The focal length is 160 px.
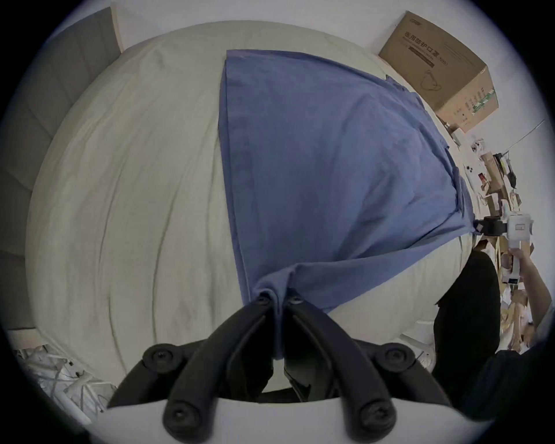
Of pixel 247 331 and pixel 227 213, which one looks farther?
pixel 227 213

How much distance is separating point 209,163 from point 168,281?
114 millimetres

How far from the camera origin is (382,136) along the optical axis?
0.673ft

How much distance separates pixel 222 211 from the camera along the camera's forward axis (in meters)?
0.14

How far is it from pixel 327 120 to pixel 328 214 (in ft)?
0.43

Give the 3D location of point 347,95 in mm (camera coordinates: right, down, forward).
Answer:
(120, -220, 213)

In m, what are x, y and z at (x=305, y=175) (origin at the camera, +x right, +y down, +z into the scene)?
(0.028, -0.047, 0.158)

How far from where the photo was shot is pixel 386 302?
5.65 inches

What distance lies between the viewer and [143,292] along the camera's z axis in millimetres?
105

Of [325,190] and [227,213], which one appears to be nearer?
[227,213]

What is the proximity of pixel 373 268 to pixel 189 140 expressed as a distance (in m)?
0.23

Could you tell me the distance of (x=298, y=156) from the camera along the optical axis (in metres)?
0.16

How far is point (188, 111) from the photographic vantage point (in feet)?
0.51

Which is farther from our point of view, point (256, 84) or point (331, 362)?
point (256, 84)

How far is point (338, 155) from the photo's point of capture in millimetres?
174

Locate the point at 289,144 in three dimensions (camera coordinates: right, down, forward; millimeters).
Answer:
(12, -83, 162)

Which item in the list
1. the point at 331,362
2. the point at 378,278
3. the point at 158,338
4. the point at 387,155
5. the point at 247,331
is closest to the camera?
the point at 331,362

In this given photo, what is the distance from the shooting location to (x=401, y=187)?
0.18 m

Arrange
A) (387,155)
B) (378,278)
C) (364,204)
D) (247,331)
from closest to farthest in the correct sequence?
(247,331) < (378,278) < (364,204) < (387,155)

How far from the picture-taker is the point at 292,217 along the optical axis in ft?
0.48

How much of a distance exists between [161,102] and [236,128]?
0.14m

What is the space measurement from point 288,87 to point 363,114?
0.13 metres

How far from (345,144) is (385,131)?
0.12 meters
